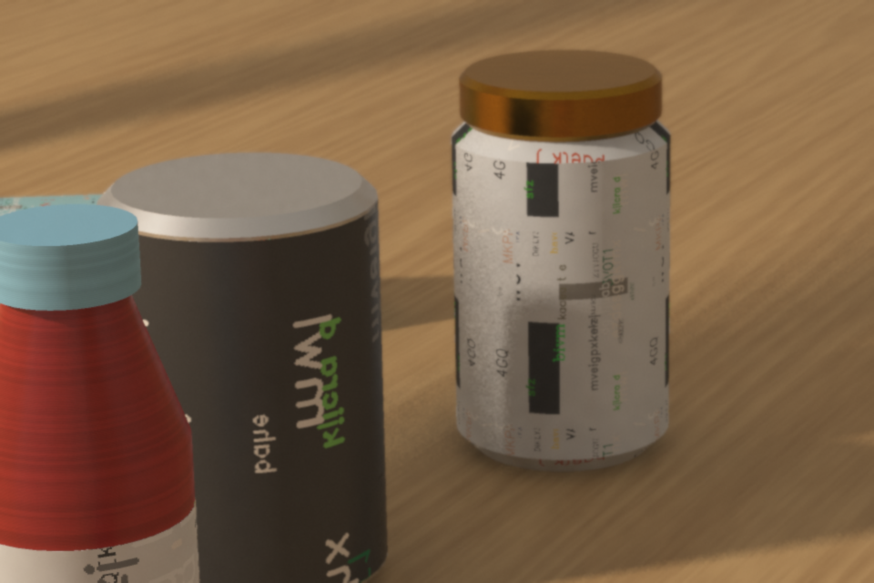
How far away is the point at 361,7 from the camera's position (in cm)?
147.4

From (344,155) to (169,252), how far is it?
0.498 m

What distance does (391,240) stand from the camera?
40.78 inches

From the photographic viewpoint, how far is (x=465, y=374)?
80.1cm

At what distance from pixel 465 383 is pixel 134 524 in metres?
0.288

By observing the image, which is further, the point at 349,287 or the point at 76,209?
the point at 349,287

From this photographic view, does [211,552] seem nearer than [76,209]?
No

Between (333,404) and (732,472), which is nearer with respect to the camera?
(333,404)

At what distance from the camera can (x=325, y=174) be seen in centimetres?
70.5

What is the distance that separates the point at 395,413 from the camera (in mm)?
848

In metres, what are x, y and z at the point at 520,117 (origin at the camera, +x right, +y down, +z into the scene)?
(0.024, -0.050, 0.763)

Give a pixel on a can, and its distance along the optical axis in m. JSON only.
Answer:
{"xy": [270, 356], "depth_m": 0.674}

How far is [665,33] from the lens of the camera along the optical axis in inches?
54.86

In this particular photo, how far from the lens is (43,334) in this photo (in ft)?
1.696

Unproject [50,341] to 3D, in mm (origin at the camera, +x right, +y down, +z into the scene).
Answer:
(-75, 10, 517)

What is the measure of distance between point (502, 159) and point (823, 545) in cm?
14.3

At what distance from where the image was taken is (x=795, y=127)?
3.917ft

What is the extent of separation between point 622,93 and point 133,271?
0.892 feet
